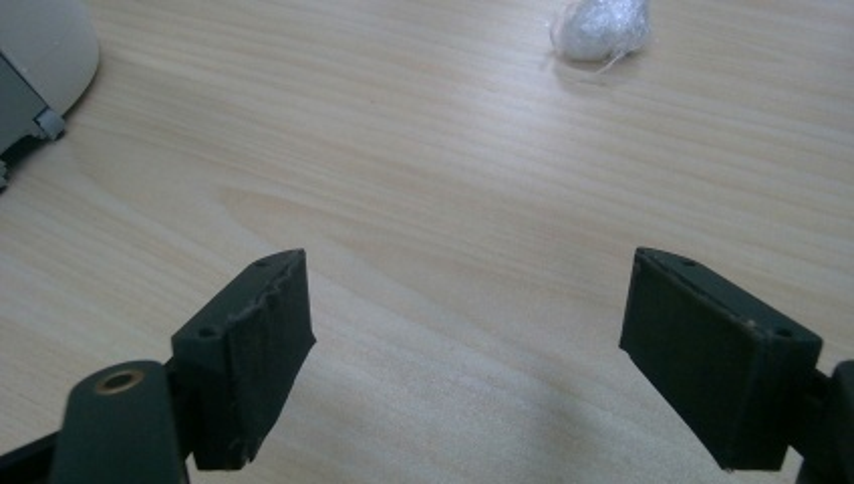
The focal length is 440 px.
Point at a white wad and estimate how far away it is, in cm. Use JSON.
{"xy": [603, 31], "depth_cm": 19.2}
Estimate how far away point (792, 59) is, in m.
0.208
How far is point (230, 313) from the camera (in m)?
0.067
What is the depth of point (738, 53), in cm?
20.9
